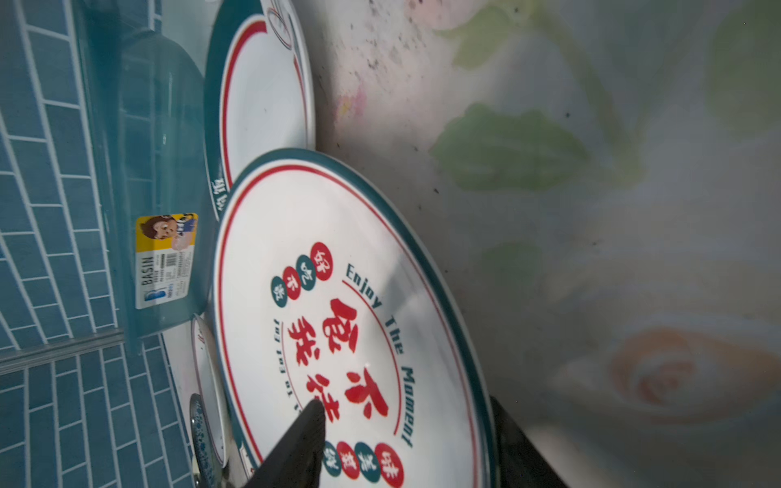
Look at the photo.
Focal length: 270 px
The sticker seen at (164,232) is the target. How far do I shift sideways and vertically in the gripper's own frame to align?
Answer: left: 24.0 cm / down: 2.2 cm
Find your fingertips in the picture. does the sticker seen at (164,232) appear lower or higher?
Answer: higher
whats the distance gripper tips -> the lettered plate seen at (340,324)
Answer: 5.5 cm
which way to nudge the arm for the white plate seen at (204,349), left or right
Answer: left
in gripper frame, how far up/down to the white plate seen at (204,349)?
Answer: down: 21.2 cm
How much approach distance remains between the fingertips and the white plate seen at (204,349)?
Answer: 23.6 cm
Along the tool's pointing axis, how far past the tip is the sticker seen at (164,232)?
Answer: 19.9 cm
